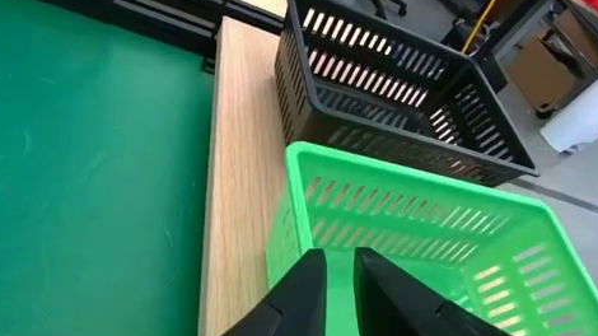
Q: What's the range from the camera to pixel column 136, row 113? No need to be exact.
A: 26 centimeters
Q: Estimate how far from the lens pixel column 135, row 308 is. No need to be exact.
A: 19 centimeters
Q: Of the two, pixel column 571, row 120 and pixel column 174, row 299, which is closest to the camera?
A: pixel column 174, row 299
Q: distance from camera to pixel column 325, row 234? No need to be exact.
A: 19 centimeters
Q: Estimate how far from the lens pixel column 507, row 273 is. No need to be exact.
A: 22 centimeters
